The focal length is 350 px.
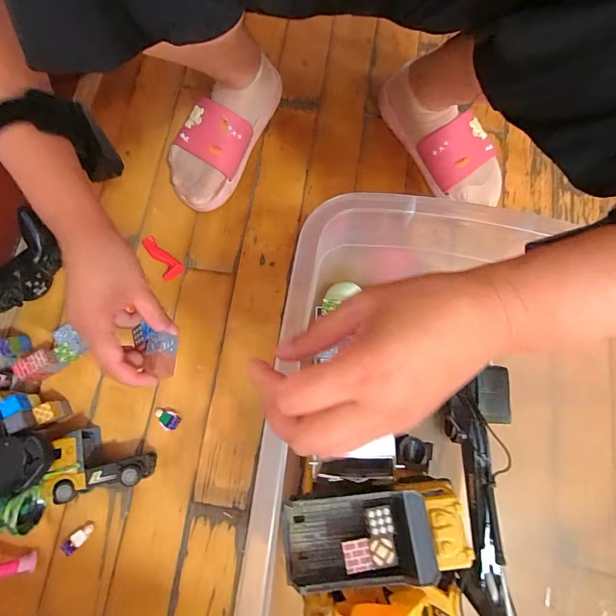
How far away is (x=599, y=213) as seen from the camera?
540 mm

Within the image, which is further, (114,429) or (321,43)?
(321,43)

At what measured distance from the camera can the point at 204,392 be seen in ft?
1.478

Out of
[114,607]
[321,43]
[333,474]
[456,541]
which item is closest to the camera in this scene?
[456,541]

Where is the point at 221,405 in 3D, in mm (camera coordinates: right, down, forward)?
(-114, 129, 448)

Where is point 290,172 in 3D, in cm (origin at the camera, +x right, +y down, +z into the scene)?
(-2.9, -20.5, 53.2)

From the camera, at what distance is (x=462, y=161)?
48.9cm

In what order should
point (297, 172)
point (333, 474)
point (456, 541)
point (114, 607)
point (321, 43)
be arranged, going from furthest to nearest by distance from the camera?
point (321, 43) → point (297, 172) → point (114, 607) → point (333, 474) → point (456, 541)

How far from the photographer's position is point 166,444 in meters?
0.432

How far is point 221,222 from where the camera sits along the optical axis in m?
0.511

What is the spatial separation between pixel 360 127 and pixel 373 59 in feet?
0.432

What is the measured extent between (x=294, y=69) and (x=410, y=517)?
0.629m

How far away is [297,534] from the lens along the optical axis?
290mm

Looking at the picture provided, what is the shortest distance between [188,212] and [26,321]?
0.865 feet

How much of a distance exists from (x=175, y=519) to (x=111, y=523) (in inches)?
3.02

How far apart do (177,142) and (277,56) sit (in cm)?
24.7

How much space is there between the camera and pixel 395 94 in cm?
51.0

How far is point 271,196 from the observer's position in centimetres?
52.4

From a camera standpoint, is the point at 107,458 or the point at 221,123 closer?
the point at 107,458

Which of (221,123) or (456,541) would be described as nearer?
(456,541)

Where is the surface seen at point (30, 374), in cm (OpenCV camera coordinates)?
(-34.1, 8.2, 41.0)

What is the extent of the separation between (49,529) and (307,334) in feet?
1.457

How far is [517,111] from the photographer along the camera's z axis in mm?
264
